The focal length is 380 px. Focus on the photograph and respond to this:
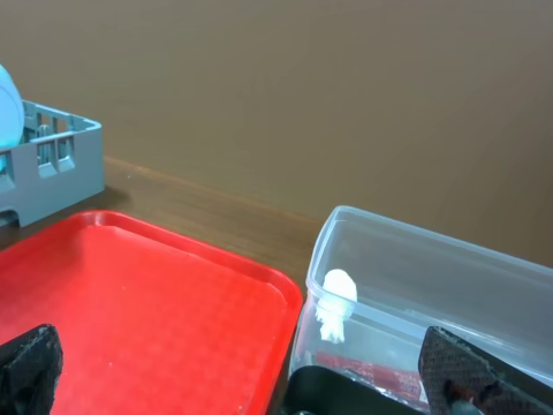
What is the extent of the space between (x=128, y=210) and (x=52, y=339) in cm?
46.2

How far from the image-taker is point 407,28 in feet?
1.669

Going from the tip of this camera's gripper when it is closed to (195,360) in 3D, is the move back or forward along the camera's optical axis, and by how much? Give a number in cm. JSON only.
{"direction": "forward", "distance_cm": 21.8}

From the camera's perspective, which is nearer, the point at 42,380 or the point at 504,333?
the point at 42,380

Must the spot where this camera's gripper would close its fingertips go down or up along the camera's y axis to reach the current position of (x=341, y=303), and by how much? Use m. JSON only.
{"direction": "down", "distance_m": 0.033}

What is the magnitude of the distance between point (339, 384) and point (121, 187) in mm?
449

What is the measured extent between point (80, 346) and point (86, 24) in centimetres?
55.3

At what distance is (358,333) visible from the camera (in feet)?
0.897

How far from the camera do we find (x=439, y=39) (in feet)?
1.661

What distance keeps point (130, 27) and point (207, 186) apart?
11.49 inches

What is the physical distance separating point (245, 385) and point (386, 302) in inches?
8.35

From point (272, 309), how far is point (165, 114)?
0.405 meters

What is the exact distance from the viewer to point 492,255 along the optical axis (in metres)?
0.397

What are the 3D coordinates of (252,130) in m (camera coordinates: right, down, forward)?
(-0.040, -0.125, 0.608)

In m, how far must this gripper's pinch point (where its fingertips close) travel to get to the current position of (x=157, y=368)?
0.240

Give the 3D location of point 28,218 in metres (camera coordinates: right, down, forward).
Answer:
(-0.305, 0.014, 0.430)

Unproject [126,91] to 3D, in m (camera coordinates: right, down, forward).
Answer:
(-0.265, -0.204, 0.633)

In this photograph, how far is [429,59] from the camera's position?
51.7 centimetres

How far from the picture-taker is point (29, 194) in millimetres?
422

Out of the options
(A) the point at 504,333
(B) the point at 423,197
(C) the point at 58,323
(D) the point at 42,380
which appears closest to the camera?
(D) the point at 42,380

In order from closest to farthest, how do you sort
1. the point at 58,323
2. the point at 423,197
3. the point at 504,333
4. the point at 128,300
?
the point at 58,323, the point at 128,300, the point at 504,333, the point at 423,197

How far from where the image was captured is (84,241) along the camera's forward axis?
422mm

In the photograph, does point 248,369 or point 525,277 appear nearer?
point 248,369

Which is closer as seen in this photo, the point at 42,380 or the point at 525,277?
the point at 42,380

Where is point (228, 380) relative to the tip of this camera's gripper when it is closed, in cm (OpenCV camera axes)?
(-3.0, 10.8, 20.9)

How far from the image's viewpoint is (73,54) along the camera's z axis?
24.88 inches

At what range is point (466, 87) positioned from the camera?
1.703 ft
